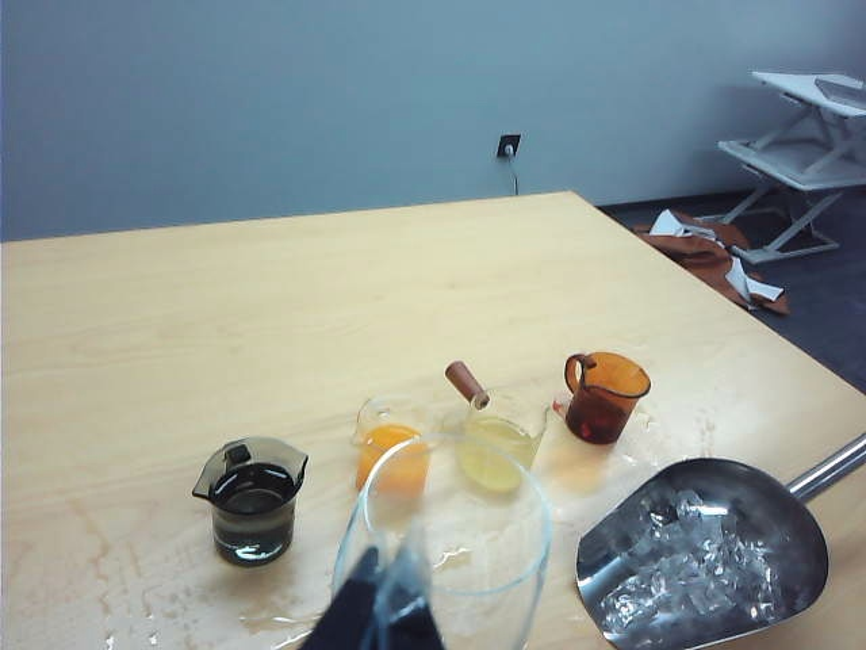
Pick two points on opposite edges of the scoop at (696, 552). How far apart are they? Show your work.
True size: about 17.0 cm
Edge pixels: (577, 570), (822, 535)
Apparent size = sqrt((822 - 577)^2 + (570 - 535)^2) = 247 px
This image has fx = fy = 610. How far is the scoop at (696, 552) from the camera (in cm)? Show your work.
Distance from the camera = focal length * true size / apparent size = 610 * 17.0 / 247 = 42.0 cm
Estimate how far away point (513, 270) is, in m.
0.755
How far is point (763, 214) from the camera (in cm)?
330.6
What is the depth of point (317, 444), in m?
0.479
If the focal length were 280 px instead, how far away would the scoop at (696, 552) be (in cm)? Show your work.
Distance from the camera = focal length * true size / apparent size = 280 * 17.0 / 247 = 19.3 cm
